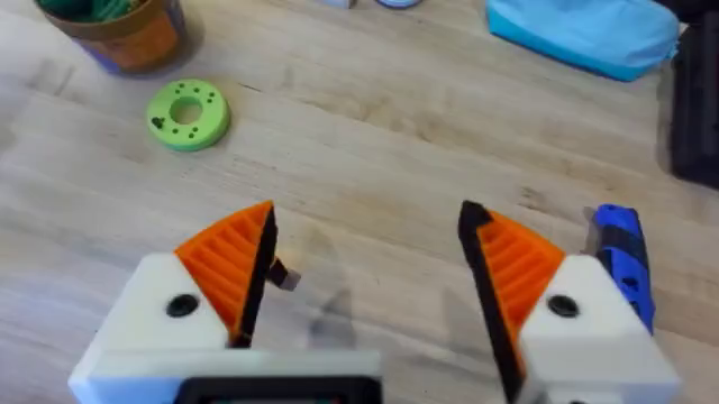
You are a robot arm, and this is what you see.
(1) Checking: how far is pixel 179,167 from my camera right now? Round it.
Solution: 47 cm.
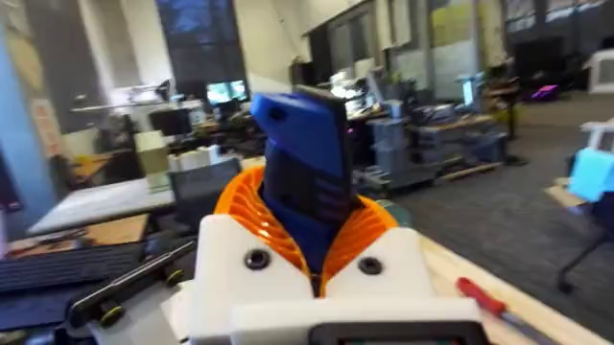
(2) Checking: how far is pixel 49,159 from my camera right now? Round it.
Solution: 275 cm.
